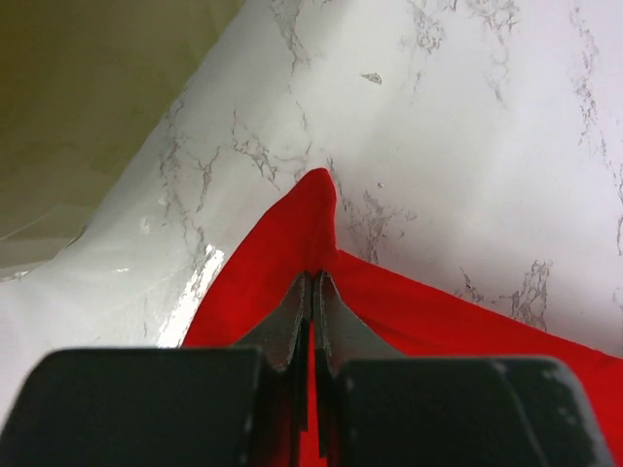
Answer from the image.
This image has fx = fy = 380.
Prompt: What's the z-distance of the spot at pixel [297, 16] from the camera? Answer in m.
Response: 0.217

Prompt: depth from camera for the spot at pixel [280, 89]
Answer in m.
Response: 0.216

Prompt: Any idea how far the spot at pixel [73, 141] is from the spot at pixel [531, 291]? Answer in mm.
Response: 244

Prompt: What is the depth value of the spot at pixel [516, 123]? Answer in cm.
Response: 22.7

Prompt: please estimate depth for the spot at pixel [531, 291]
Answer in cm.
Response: 22.6

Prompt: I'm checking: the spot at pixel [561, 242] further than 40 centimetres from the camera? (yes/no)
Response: No.

